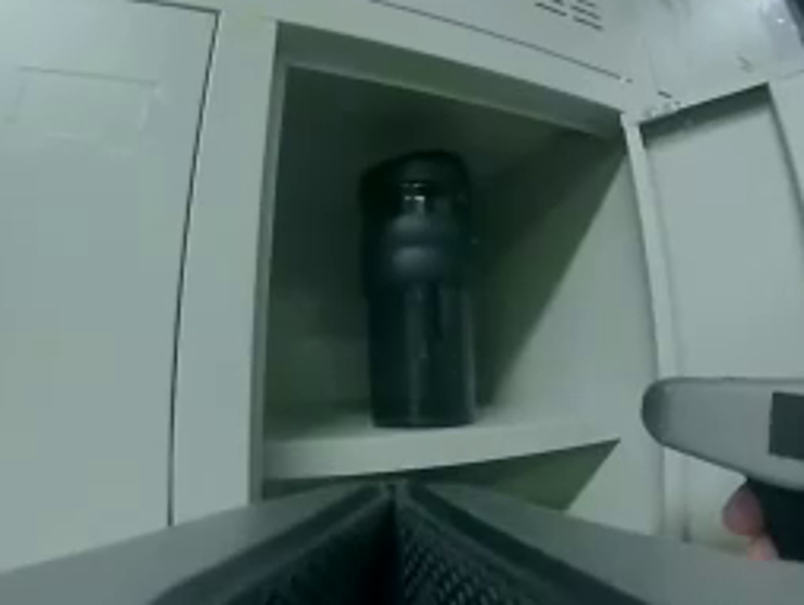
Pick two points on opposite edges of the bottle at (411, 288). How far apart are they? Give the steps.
Real size ~ 7.3 cm
Edges: (365, 289), (470, 287)
Size in pixels = sqrt((470 - 365)**2 + (289 - 287)**2) = 105 px
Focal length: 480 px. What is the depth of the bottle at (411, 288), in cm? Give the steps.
Depth = focal length * real size / size in pixels = 480 * 7.3 / 105 = 33.4 cm
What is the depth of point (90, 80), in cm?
19.3
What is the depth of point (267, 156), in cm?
22.9
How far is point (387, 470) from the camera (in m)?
0.247
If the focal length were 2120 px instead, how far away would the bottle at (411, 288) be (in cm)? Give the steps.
Depth = focal length * real size / size in pixels = 2120 * 7.3 / 105 = 147.4 cm
